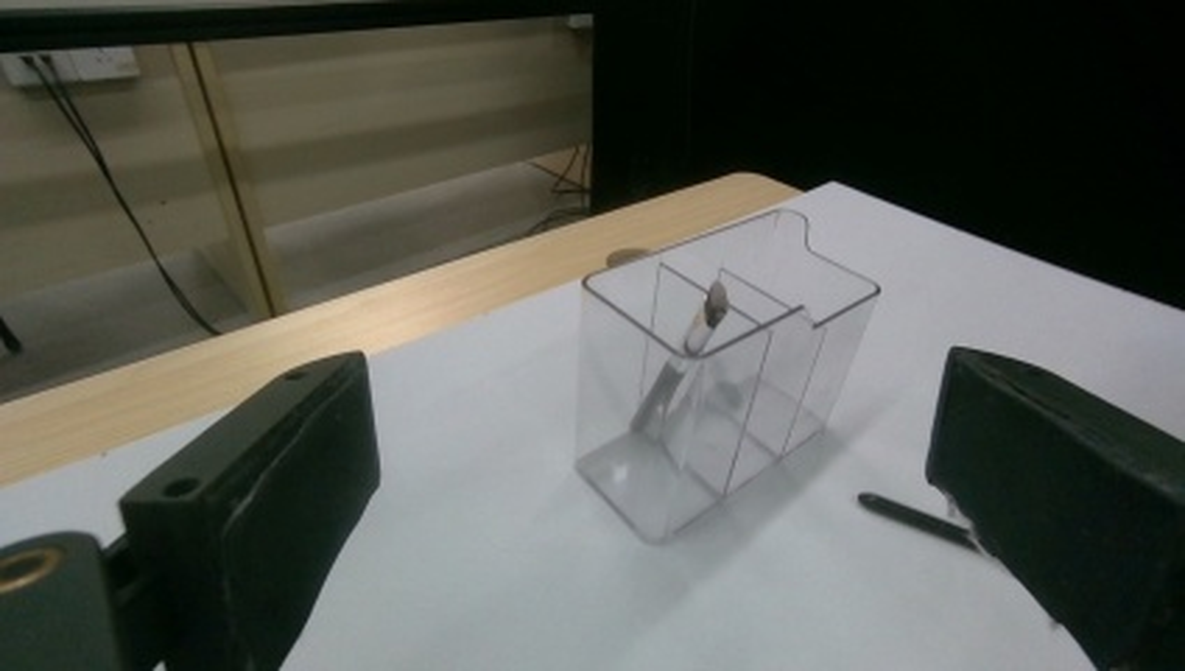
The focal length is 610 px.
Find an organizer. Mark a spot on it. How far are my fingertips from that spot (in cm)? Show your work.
Where the fingertips would meet: pixel (645, 375), depth ≈ 11.4 cm
Organizer: pixel (702, 409), depth ≈ 21.3 cm
Ahead = object depth − fingertip depth = 21.3 − 11.4 = 9.9 cm
Right of the fingertips ≈ 2.9 cm
Down from the fingertips ≈ 1.8 cm
Distance = √(ahead² + right² + down²) = √(9.9² + 2.9² + 1.8²) = 10.5 cm
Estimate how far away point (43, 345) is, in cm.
122.3
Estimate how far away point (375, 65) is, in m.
1.307
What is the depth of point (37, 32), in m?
0.677
